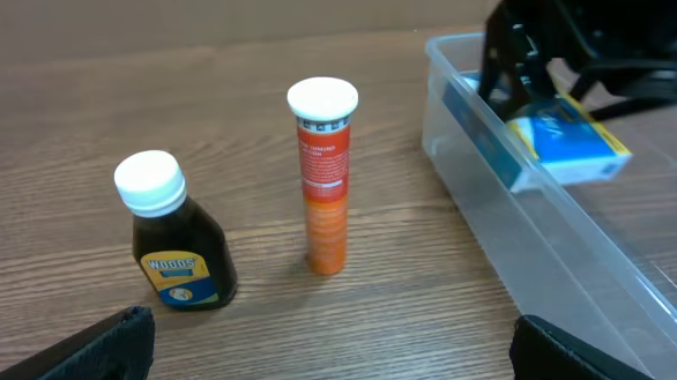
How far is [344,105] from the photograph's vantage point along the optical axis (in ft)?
0.571

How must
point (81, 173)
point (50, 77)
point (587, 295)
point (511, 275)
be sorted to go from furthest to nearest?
point (50, 77)
point (81, 173)
point (511, 275)
point (587, 295)

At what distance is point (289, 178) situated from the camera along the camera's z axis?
34.1cm

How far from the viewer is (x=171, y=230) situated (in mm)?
191

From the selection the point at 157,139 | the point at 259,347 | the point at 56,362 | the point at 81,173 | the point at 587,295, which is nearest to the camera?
the point at 56,362

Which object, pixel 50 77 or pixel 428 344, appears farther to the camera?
pixel 50 77

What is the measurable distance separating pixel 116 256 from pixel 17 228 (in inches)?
3.82

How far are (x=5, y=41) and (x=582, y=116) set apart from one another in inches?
26.98

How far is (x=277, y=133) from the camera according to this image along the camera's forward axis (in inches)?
15.45

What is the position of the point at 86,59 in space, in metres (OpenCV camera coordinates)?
(-0.354, -0.183, 0.517)

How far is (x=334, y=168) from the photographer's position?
0.195 metres

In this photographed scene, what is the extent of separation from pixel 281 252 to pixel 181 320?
0.267ft

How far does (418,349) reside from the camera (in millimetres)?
229

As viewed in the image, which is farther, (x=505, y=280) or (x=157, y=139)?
(x=157, y=139)

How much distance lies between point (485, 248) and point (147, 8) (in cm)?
52.7

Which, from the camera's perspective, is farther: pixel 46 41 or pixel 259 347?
pixel 46 41

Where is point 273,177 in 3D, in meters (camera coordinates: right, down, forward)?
(-0.060, -0.011, 0.343)

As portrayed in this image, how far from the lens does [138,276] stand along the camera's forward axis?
10.40 inches

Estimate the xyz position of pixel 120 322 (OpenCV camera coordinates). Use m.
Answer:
(-0.048, 0.029, 0.080)

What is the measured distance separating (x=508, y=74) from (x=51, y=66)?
574mm

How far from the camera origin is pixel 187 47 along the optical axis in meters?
0.543

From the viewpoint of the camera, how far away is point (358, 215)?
0.309m

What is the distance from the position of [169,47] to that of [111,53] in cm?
8.0
